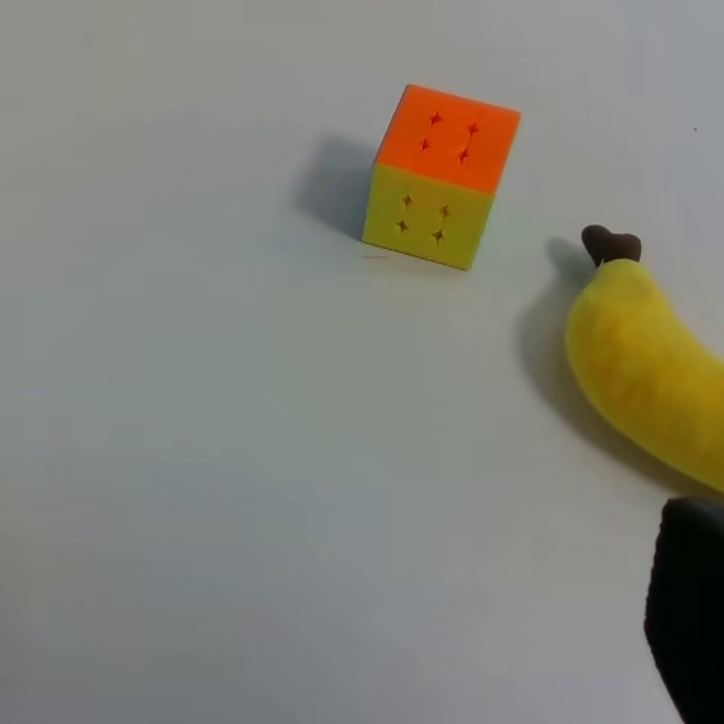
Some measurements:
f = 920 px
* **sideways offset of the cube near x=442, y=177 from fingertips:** right by 9 cm
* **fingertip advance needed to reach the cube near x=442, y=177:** 30 cm
